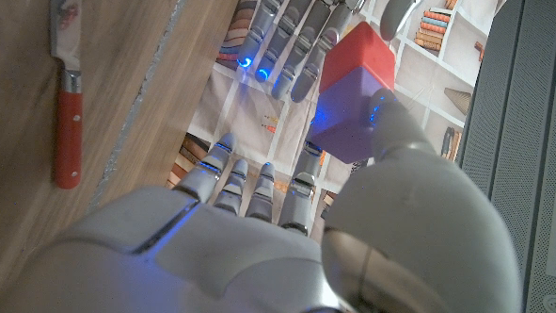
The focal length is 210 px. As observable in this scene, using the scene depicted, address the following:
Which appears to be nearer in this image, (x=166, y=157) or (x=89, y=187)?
(x=89, y=187)

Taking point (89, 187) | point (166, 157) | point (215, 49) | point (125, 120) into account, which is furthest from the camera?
point (215, 49)

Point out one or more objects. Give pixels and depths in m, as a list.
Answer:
- red-handled knife [65,98]: 0.170 m

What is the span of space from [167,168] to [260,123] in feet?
0.80

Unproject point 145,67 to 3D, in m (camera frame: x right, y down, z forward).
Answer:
(-0.161, -0.100, 0.270)

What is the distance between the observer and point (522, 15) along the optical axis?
3.984ft

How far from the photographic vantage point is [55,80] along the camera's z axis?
16.5 cm

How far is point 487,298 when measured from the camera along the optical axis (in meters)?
0.04

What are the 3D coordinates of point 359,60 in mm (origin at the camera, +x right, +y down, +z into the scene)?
(53, -56, 136)

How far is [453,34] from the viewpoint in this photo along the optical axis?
2.238 feet

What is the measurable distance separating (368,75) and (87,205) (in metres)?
0.31

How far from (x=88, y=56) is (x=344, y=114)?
0.702 feet

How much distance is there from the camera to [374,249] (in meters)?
0.04

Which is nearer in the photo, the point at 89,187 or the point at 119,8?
the point at 119,8

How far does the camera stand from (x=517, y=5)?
124.0 cm

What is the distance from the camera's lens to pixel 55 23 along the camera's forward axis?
151 millimetres

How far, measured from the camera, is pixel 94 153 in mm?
232

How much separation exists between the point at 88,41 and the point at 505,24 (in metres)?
1.97
